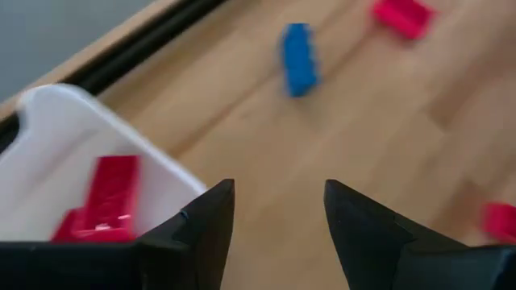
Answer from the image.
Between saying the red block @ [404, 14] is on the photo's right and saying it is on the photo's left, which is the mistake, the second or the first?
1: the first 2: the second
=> 2
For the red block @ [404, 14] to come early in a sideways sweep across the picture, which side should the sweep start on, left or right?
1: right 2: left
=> 1
